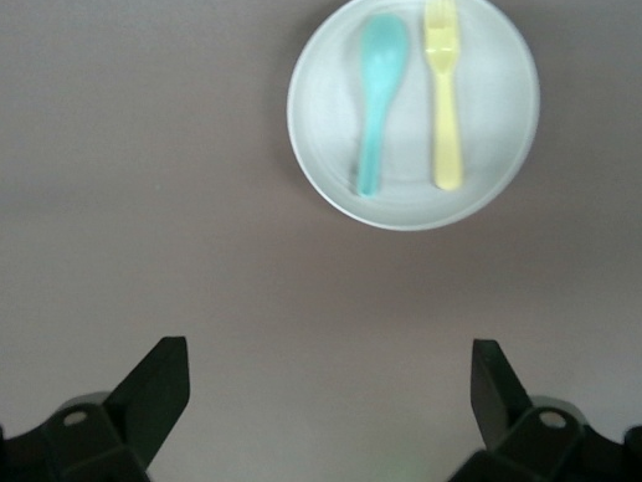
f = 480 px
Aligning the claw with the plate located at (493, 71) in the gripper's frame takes 0.117 m to the right and 0.137 m up.
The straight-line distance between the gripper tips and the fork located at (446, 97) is 0.274 m.
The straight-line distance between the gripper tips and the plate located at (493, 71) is 0.295 m.
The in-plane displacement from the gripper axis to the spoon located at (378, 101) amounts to 0.024 m to the right and 0.112 m up.
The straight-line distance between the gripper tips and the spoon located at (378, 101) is 0.255 m.
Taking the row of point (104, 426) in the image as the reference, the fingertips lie above it.
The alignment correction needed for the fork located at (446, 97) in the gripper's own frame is 0.079 m to the right and 0.116 m up.
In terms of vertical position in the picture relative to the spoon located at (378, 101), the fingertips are further down.
